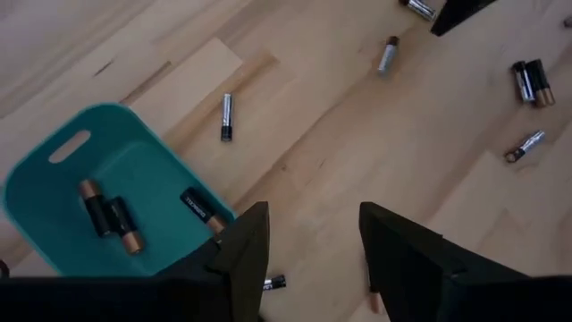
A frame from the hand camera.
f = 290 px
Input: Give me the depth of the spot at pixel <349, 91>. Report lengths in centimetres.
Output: 28.5
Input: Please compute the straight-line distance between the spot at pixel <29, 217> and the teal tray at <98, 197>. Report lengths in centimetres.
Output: 4.7
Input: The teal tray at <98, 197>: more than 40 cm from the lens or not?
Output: no
